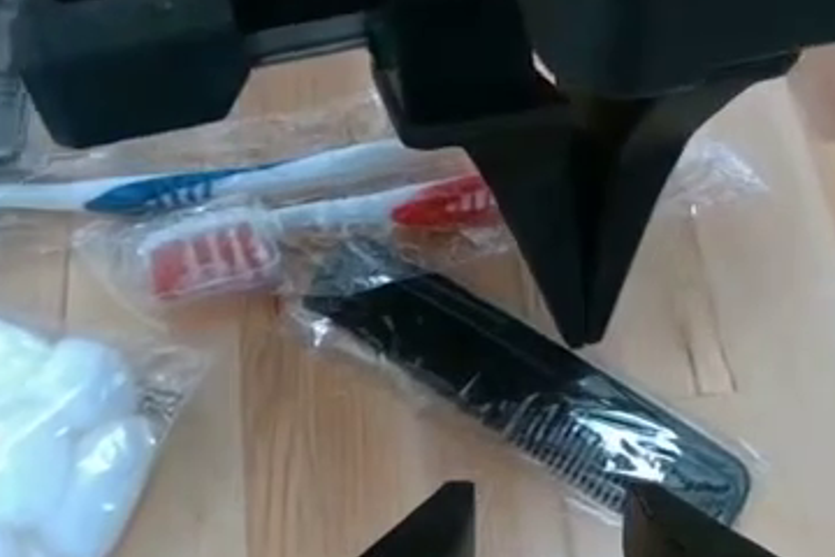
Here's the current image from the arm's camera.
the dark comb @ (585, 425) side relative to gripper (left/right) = Right.
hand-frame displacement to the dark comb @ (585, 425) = Right 1.7 cm, down 2.4 cm, forward 8.5 cm.
